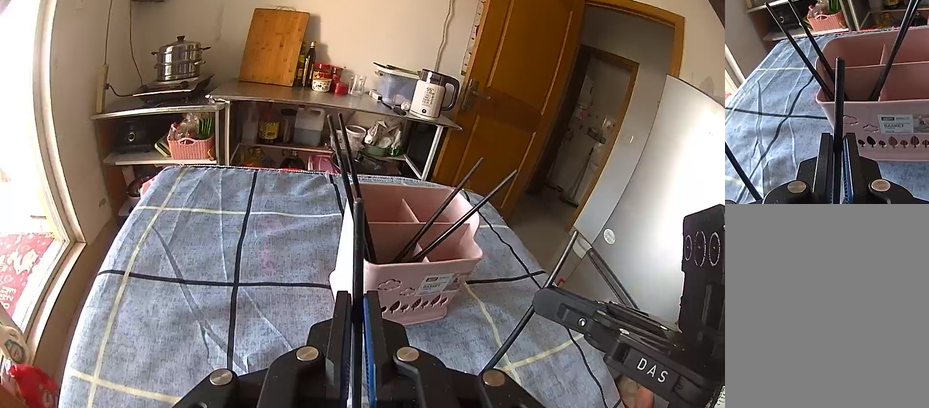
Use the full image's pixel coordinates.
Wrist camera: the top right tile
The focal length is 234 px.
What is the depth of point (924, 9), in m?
1.395
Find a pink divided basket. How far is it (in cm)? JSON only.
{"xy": [912, 127], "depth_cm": 24.9}
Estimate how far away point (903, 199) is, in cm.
6.8
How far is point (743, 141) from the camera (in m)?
0.410
